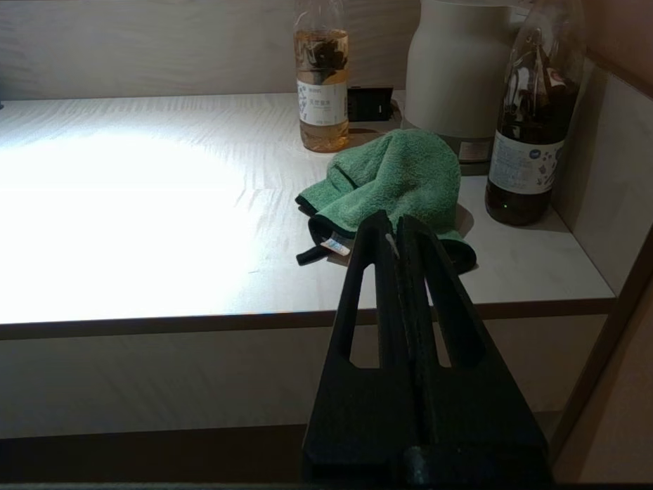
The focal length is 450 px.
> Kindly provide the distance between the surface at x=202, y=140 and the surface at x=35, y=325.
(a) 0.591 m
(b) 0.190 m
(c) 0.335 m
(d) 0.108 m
(c) 0.335 m
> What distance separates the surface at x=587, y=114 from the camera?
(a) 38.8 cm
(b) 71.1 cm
(a) 38.8 cm
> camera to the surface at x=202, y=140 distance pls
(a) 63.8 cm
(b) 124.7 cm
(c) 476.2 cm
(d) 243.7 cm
(a) 63.8 cm
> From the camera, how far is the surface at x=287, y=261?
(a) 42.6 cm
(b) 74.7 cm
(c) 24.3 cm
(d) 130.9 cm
(a) 42.6 cm
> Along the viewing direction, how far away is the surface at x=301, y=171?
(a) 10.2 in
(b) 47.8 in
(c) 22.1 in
(c) 22.1 in
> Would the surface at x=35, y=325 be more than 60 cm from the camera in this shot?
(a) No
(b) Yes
(a) No
